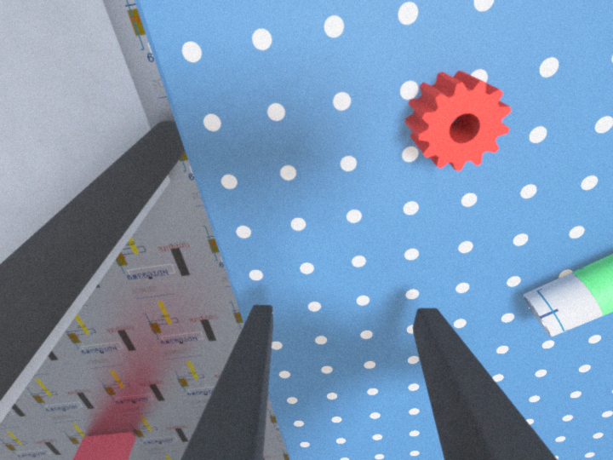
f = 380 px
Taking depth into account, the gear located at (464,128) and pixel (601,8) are 47 mm apart.
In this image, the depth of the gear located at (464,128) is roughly 113 mm.
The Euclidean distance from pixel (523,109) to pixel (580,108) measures 18 mm.
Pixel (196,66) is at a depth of 111 mm.
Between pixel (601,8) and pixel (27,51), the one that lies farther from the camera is pixel (27,51).
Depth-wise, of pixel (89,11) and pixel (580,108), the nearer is pixel (580,108).
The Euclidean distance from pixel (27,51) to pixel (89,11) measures 238 mm.
